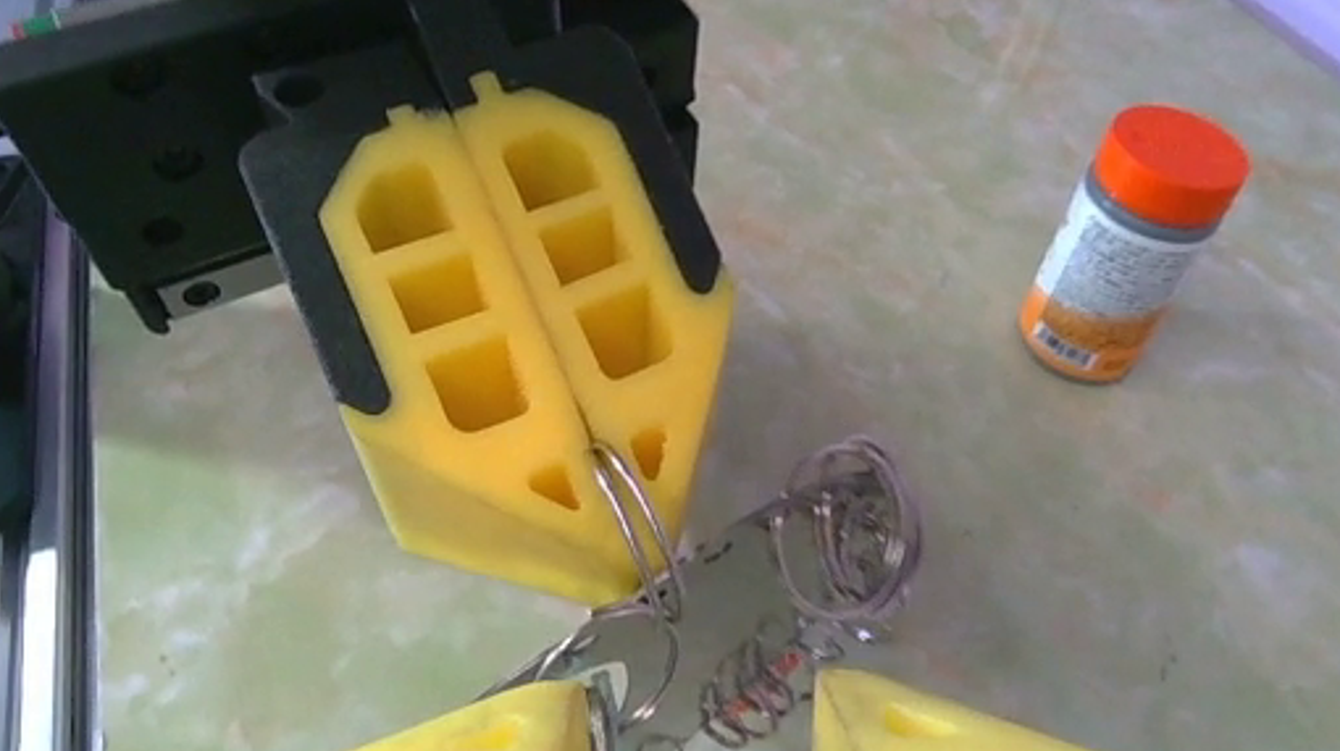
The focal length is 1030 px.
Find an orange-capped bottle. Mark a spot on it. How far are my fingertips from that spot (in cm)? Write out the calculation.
Where the fingertips would meet: at (701, 725), depth ≈ 9.3 cm
Orange-capped bottle: at (1162, 179), depth ≈ 36.1 cm
Ahead = object depth - fingertip depth = 36.1 - 9.3 = 26.8 cm
Right of the fingertips ≈ 16.8 cm
Down from the fingertips ≈ -8.8 cm
Distance = √(ahead² + right² + down²) = √(26.8² + 16.8² + (-8.8)²) = 32.8 cm
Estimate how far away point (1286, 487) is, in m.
0.409
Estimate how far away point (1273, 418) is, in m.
0.434
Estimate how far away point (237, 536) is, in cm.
35.0
